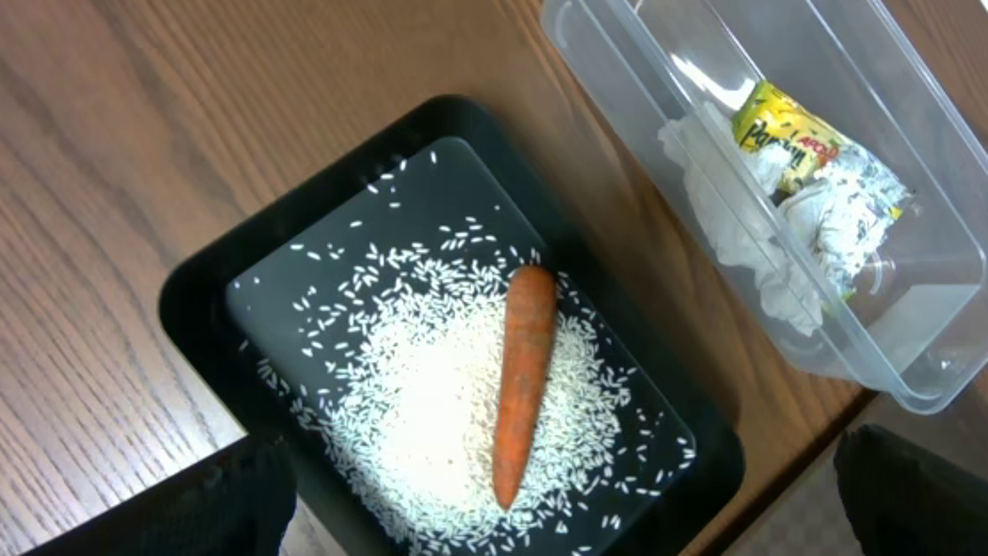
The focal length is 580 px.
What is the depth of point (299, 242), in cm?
31.0
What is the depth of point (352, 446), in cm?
30.6
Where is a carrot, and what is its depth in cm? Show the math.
Location: (532, 295)
Edge pixels: (514, 499), (534, 267)
Size in pixels = sqrt((534 - 514)^2 + (499 - 267)^2) = 233 px
Actual size ≈ 12.6 cm
Depth = focal length * actual size / size in pixels = 580 * 12.6 / 233 = 31.4 cm
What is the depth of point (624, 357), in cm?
34.7
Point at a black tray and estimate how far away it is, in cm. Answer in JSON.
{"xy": [215, 313], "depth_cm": 29.6}
